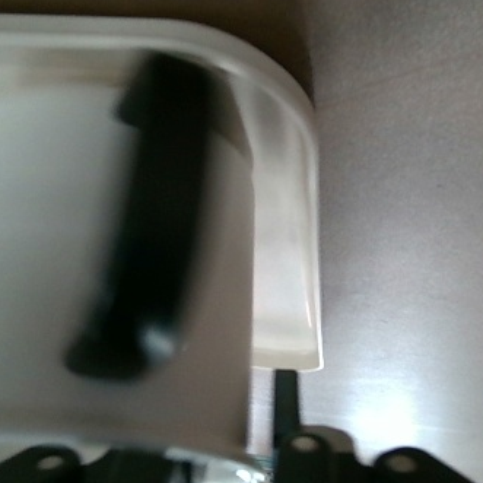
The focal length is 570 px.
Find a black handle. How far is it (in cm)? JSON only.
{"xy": [130, 334], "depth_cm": 10.9}
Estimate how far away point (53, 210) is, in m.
0.12
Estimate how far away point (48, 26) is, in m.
0.13
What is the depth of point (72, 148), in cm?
13.2
